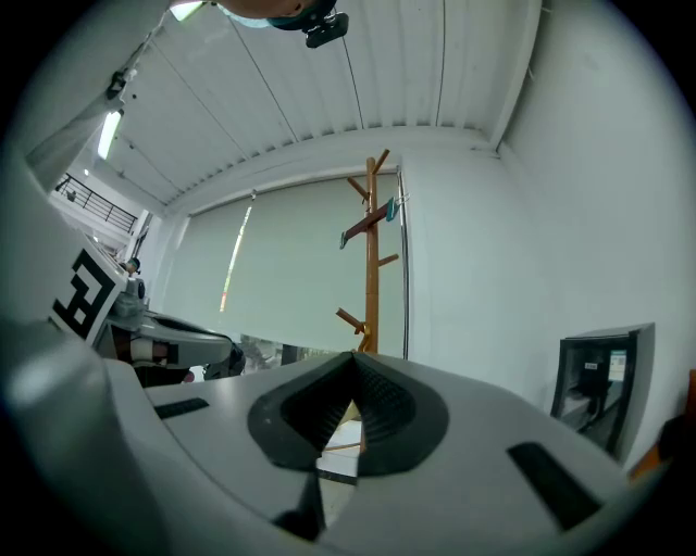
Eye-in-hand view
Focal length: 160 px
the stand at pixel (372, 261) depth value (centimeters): 42
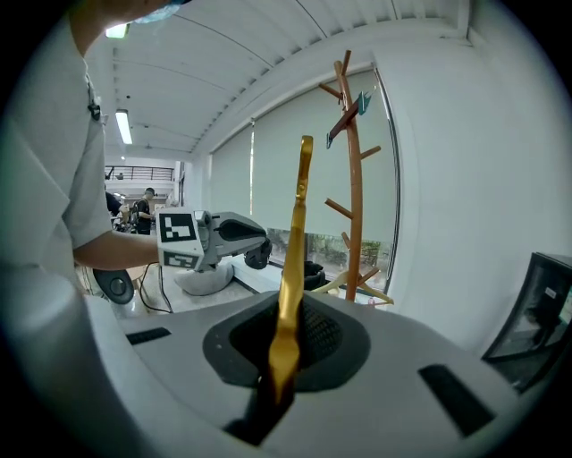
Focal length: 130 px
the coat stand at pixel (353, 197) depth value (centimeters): 35
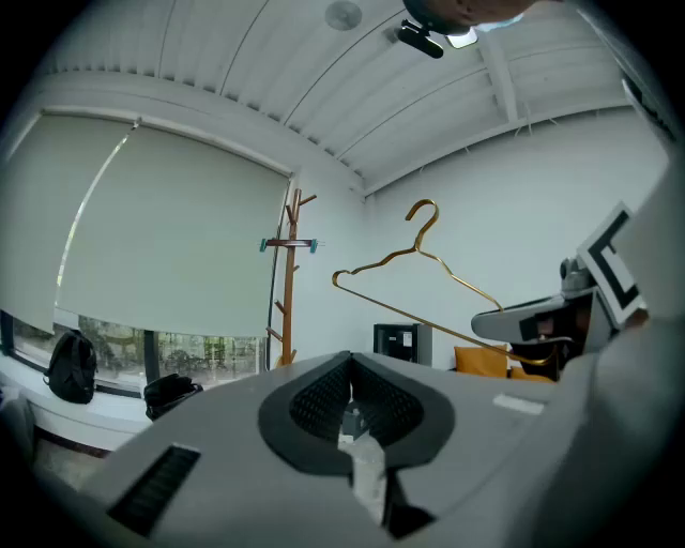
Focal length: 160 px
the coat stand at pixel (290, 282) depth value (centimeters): 63
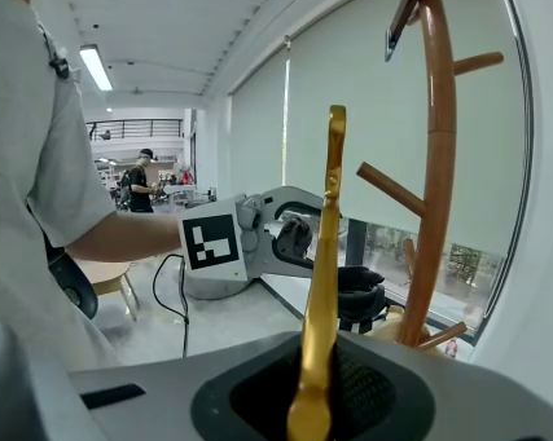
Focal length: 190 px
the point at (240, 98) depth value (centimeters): 272
